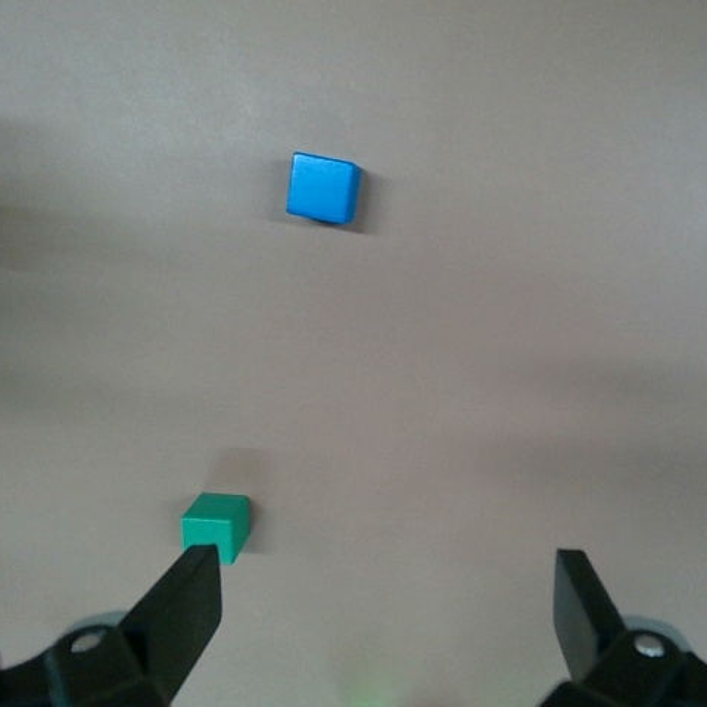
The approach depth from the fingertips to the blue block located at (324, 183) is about 0.322 meters.
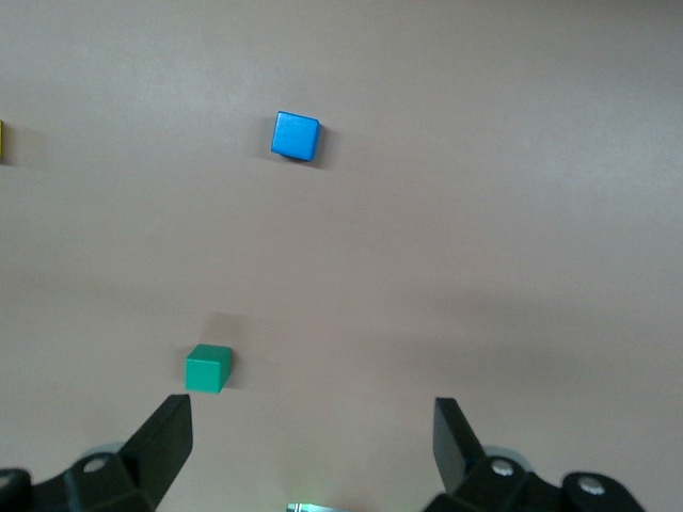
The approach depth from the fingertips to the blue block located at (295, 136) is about 0.360 meters.
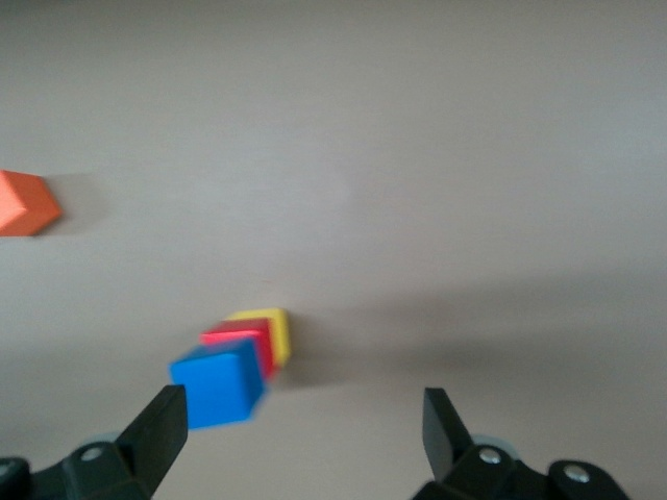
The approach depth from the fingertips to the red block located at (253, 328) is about 0.174 meters.
